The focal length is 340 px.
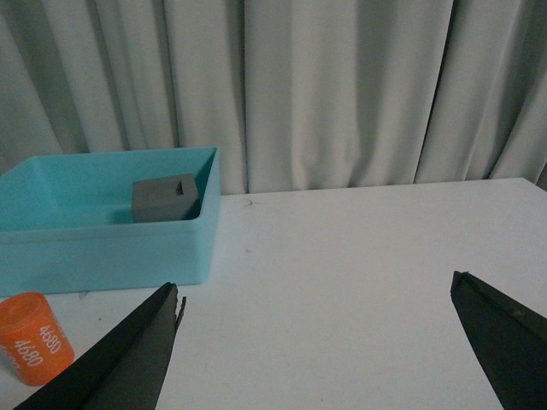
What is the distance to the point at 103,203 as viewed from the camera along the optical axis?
0.610 m

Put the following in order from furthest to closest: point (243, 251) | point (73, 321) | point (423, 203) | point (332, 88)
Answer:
point (423, 203) → point (332, 88) → point (243, 251) → point (73, 321)

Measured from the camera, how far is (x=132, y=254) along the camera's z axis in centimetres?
40.0

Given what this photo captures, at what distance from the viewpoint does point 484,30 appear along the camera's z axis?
1.621 feet

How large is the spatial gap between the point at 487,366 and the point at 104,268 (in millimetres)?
416

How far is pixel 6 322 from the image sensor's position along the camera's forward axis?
0.288 meters

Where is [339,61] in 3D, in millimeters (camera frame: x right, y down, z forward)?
(102, -229, 526)

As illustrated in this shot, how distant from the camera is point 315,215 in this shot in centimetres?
57.3

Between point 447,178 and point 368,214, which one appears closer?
point 368,214

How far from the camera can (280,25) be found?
479 mm

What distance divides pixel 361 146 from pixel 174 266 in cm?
39.0

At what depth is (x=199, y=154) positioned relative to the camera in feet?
1.888

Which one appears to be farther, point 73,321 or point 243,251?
point 243,251

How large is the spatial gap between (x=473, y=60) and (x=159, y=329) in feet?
1.987

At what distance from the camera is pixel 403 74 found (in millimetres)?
528

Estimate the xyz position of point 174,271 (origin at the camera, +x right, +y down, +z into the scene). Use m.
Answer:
(-0.123, 0.077, 0.421)

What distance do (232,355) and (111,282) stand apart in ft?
0.613
